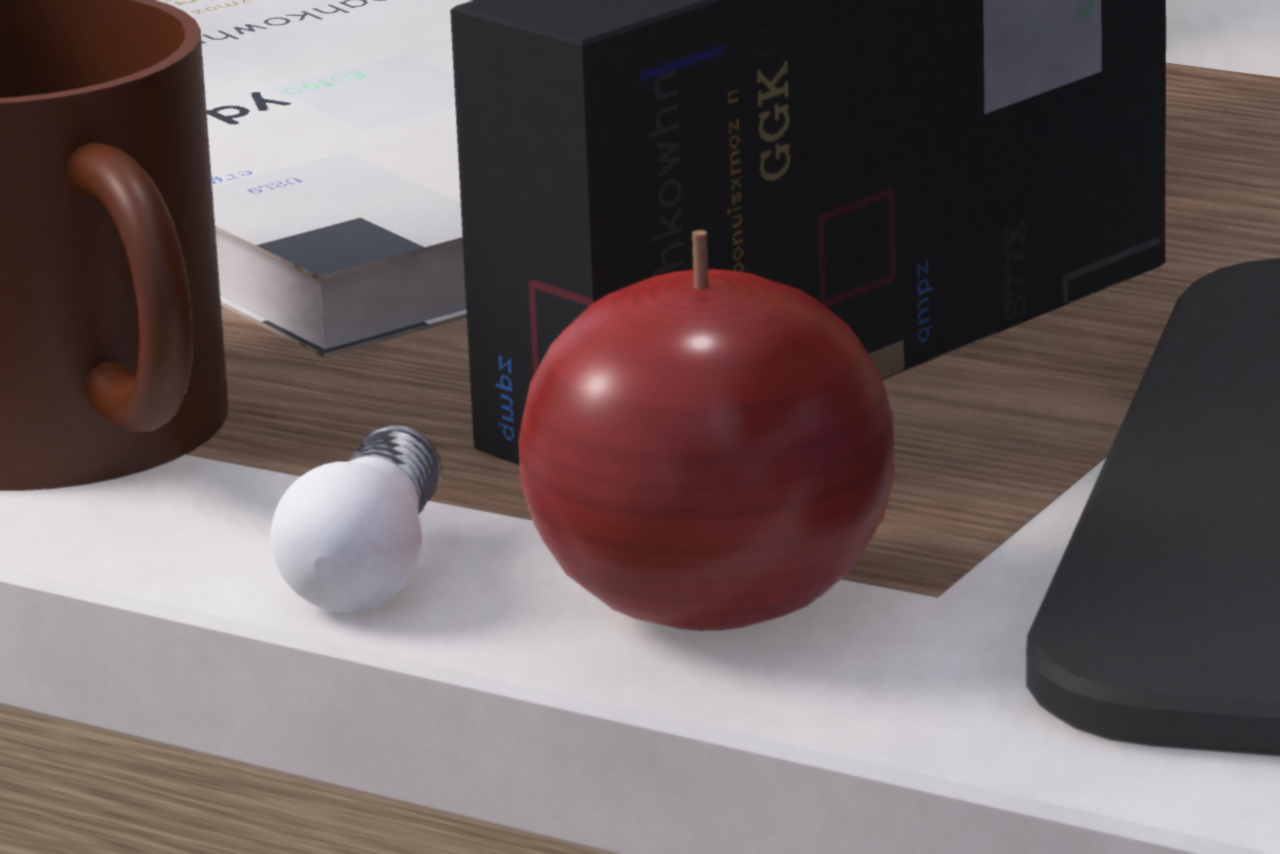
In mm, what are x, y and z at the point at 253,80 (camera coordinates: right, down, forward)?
(-89, -80, 1123)

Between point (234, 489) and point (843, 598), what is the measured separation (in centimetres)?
13.1

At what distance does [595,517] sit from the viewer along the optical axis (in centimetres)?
84.5

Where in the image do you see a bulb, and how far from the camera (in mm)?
(357, 522), 870 mm

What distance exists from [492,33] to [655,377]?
0.104 meters

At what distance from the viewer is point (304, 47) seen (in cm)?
114.5

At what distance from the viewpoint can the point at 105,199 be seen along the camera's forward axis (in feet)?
2.977

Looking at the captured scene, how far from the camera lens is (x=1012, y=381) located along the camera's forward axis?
0.979 metres

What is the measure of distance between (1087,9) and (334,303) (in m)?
0.167

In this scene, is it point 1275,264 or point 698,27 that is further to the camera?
point 1275,264

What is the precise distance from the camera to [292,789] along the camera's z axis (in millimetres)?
2629

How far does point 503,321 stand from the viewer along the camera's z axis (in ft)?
3.074

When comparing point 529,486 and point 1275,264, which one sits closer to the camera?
point 529,486

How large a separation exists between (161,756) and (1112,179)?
171.1cm

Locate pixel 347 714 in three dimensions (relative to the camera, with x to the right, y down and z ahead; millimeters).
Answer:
(-53, 52, 876)

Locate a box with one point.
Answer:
[802,163]

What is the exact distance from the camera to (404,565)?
2.877ft

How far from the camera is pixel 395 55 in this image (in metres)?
1.137

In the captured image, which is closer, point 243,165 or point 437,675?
point 437,675
